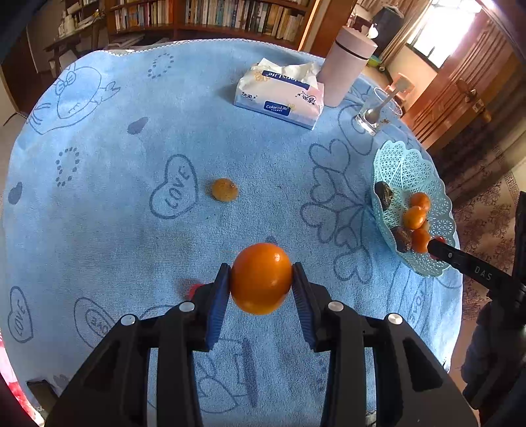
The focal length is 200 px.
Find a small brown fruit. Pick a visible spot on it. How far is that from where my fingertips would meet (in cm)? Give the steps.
Where the fingertips would meet: pixel (260, 269), depth ≈ 13.1 cm
Small brown fruit: pixel (224, 190), depth ≈ 20.8 cm
Ahead = object depth − fingertip depth = 20.8 − 13.1 = 7.7 cm
Right of the fingertips ≈ -3.8 cm
Down from the fingertips ≈ -6.3 cm
Total distance = √(ahead² + right² + down²) = √(7.7² + (-3.8)² + (-6.3)²) = 10.6 cm
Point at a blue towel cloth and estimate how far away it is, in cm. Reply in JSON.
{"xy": [115, 230], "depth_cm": 18.2}
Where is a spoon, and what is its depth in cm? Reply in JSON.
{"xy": [375, 113], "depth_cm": 28.8}
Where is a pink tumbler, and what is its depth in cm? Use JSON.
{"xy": [347, 66], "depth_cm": 23.6}
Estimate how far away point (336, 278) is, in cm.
21.8
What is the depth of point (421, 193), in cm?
26.0
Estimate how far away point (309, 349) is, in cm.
18.4
